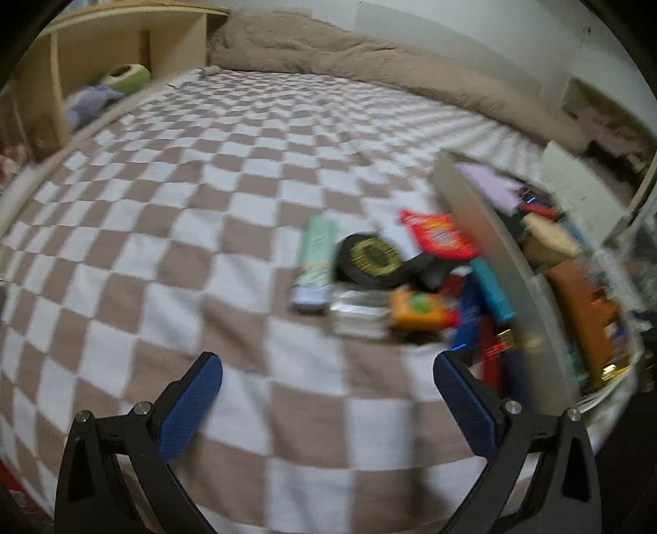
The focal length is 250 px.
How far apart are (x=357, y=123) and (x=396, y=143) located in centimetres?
9.2

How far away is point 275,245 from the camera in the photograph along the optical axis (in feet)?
0.569

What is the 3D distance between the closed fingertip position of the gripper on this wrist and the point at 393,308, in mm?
44

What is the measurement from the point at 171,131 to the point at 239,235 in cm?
27.1

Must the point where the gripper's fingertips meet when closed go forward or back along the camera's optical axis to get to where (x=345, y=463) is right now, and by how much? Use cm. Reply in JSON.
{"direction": "back", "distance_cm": 3.5}

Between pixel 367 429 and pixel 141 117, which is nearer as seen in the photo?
pixel 367 429

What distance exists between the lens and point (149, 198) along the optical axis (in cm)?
17.8

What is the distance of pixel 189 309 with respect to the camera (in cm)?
12.8

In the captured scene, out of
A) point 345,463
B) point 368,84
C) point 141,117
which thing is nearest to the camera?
point 345,463

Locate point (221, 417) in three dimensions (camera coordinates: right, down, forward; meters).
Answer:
(-0.049, 0.063, 0.098)

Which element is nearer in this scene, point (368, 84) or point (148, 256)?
point (148, 256)

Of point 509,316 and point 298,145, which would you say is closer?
point 509,316

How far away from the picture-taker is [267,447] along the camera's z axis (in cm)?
9.5

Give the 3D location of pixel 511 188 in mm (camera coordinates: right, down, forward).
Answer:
(236, -119, 241)

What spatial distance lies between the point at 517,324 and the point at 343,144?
309mm

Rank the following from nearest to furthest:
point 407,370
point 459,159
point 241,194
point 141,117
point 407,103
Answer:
point 407,370
point 241,194
point 459,159
point 141,117
point 407,103

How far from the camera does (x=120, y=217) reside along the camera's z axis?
6.22 inches

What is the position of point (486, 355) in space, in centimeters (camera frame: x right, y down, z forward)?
(11.3, 5.1, 14.6)

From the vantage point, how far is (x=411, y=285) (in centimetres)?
16.5

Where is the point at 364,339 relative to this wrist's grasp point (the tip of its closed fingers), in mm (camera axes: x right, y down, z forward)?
(22, -2, 11)

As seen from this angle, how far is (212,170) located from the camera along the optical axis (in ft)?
0.721

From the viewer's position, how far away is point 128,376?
9.6 cm

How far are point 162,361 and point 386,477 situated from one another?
0.127 metres

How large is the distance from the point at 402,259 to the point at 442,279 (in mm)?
33

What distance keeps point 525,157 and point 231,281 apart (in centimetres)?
93.4

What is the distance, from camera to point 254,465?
88 mm

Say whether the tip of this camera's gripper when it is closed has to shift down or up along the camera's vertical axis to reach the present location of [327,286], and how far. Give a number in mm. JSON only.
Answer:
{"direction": "up", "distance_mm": 32}
